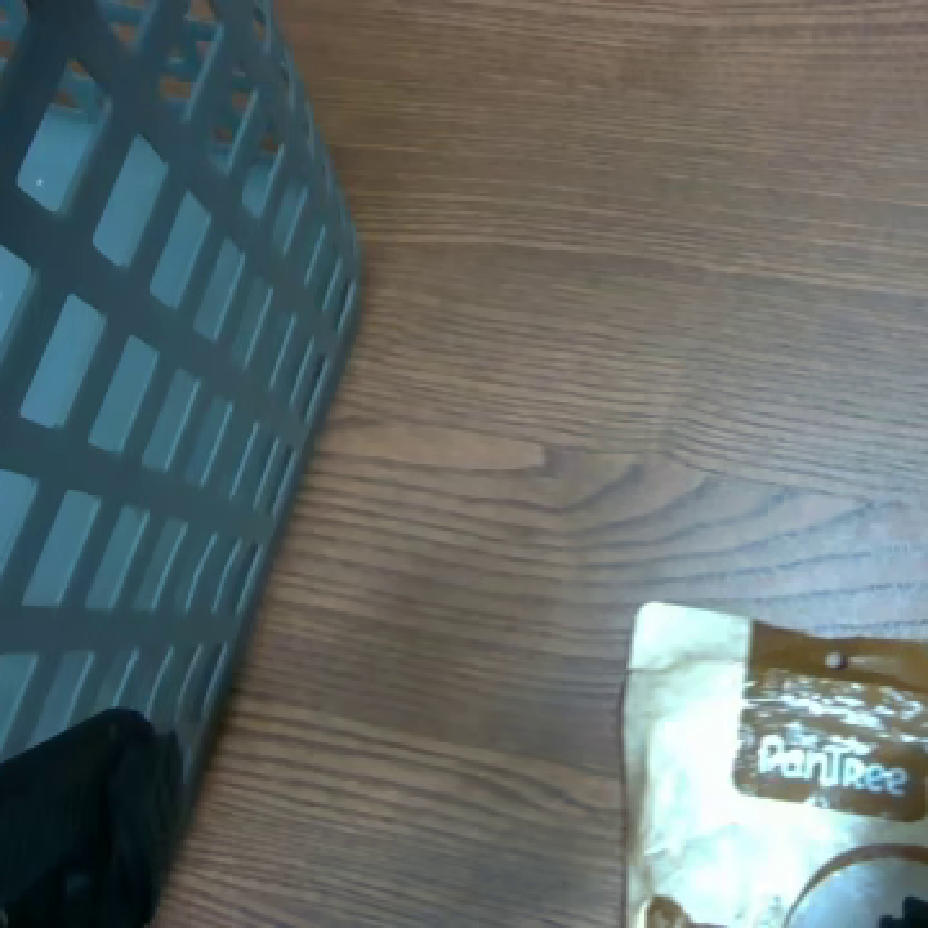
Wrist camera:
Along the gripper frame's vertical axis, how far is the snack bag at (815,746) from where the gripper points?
Down: 161 mm
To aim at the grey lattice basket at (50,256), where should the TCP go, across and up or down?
Left: 100 mm, then up: 37 mm
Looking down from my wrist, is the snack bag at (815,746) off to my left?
No
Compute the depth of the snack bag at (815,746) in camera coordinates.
314 mm
